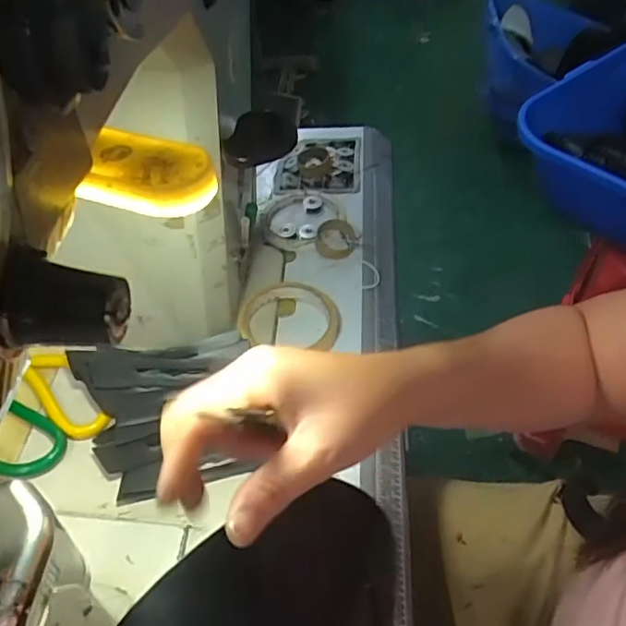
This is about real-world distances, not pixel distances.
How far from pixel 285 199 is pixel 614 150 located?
55.9 centimetres

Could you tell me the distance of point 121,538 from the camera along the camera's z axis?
15.60 inches

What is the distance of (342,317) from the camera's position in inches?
21.23

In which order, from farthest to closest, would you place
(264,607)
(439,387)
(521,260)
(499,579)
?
(521,260) > (499,579) > (264,607) > (439,387)

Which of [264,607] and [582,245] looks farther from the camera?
[582,245]

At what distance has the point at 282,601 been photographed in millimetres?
324

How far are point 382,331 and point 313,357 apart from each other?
0.294 metres

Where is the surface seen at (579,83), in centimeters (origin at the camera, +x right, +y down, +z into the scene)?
(42.8, -36.9, 93.3)

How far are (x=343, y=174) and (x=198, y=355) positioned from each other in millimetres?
312

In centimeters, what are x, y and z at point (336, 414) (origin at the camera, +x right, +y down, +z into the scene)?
(1.0, 4.4, 25.0)

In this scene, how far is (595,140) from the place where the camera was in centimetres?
92.4

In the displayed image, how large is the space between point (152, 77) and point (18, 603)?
0.251 metres

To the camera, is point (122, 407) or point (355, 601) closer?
point (355, 601)

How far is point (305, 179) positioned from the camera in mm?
668

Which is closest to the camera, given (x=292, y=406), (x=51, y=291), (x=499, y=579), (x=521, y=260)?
(x=51, y=291)

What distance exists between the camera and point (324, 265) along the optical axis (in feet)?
1.900

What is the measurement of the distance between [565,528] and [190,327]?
366 millimetres

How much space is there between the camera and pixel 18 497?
0.798 ft

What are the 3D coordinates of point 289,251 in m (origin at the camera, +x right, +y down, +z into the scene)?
(-0.024, -0.064, 0.601)

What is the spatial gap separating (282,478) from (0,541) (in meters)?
0.112

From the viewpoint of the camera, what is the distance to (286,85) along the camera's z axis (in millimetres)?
2081

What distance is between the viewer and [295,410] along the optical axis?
0.831ft

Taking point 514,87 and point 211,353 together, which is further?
point 514,87
